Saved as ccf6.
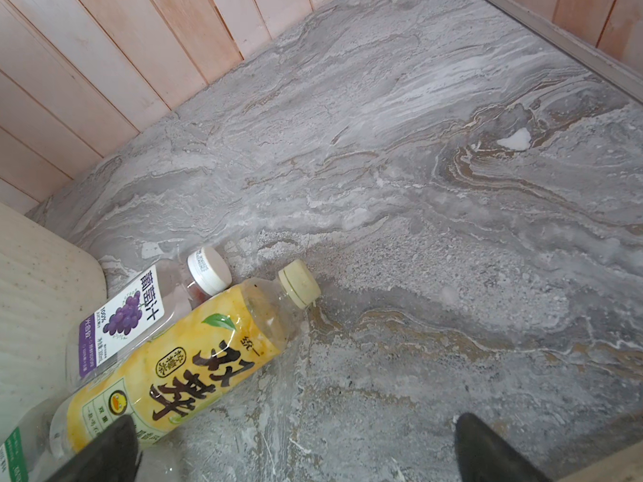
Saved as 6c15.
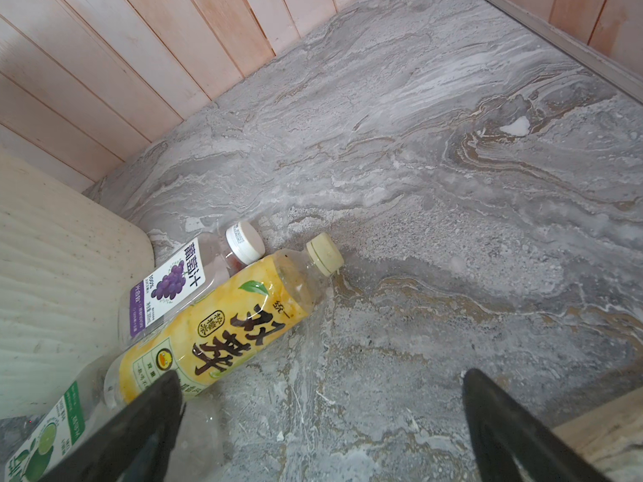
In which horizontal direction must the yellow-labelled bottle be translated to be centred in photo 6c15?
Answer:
Right.
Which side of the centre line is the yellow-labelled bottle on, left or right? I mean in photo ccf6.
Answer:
Left.
